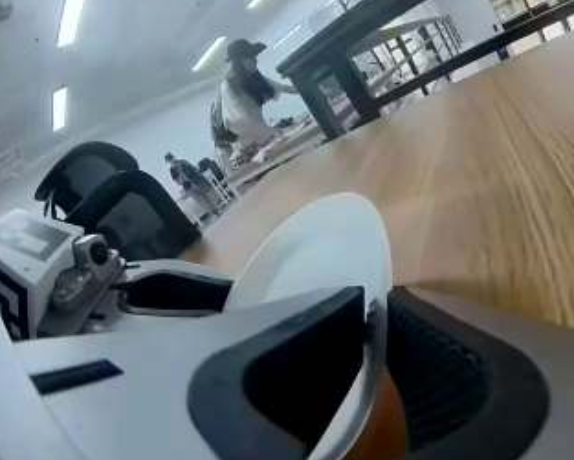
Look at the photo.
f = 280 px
[INFO] depth reading for the spot at x=169, y=237 (cm): 71.4
[INFO] closer one (the spot at x=479, y=209, the spot at x=472, y=26): spot at x=479, y=209
[INFO] the spot at x=501, y=76-to-spot at x=220, y=63 depth gap (cm): 583.6
